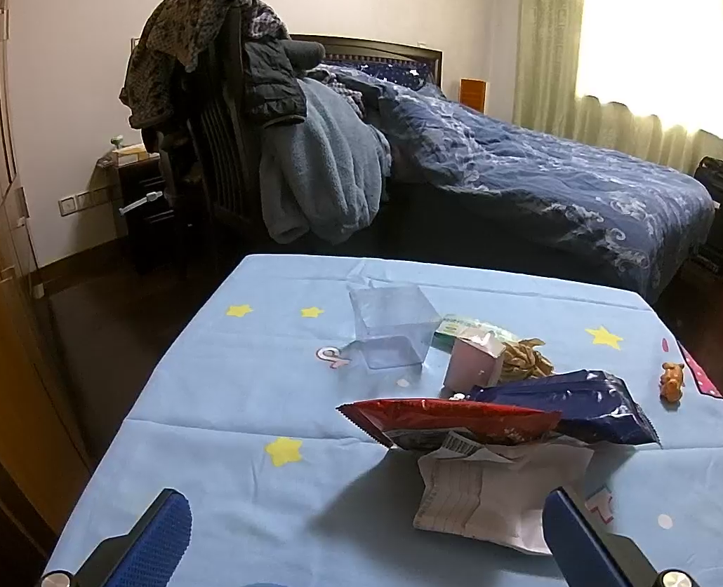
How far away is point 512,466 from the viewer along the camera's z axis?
22.4 cm

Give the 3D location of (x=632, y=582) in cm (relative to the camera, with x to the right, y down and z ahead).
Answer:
(5.2, 5.1, 5.5)

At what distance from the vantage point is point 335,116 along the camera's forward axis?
895 millimetres

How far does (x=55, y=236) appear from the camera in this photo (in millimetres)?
1726

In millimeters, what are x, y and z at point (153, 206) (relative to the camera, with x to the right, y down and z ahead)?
(-869, -397, 1650)

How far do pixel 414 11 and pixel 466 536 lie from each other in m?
3.35

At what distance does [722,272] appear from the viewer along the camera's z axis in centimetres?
215.5

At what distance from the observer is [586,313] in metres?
0.48

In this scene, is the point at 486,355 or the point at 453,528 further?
the point at 486,355

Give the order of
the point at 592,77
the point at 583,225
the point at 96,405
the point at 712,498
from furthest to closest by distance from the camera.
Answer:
the point at 592,77, the point at 96,405, the point at 583,225, the point at 712,498

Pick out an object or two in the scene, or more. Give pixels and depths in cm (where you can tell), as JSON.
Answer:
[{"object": "dark blue wrapper", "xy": [582, 406], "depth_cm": 23.0}, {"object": "red snack wrapper", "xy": [442, 423], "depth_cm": 21.9}, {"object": "small pink carton", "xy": [474, 364], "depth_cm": 31.6}, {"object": "crumpled white paper", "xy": [491, 497], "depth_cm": 21.6}, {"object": "light blue star-print cloth", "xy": [246, 560], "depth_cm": 20.0}, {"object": "clear plastic box", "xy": [393, 325]}]

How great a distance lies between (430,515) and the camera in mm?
215

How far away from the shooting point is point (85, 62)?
151.8 cm

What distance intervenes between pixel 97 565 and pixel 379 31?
3.14m

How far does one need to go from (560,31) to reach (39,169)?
12.061ft

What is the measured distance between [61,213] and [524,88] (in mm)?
3492

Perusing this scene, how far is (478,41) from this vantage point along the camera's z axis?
3174mm

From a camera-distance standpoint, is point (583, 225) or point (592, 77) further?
point (592, 77)
